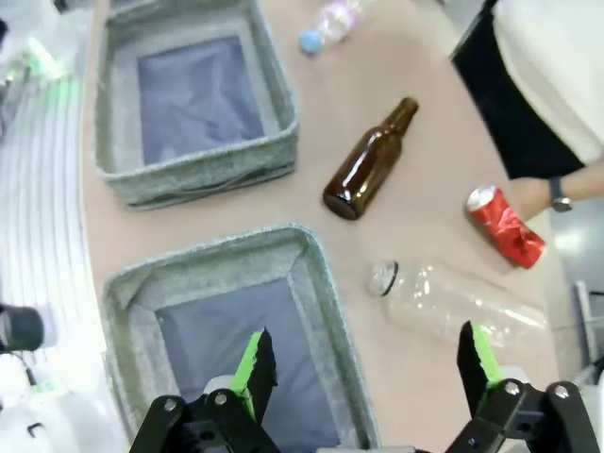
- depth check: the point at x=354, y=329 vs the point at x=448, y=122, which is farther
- The point at x=448, y=122
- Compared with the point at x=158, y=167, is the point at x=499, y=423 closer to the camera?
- Yes
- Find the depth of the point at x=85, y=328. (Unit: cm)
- Approx. 46.5 centimeters
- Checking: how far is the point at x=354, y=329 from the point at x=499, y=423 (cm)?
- Approx. 31.8 centimeters
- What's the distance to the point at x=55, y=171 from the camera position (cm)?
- Approx. 52.0 centimeters
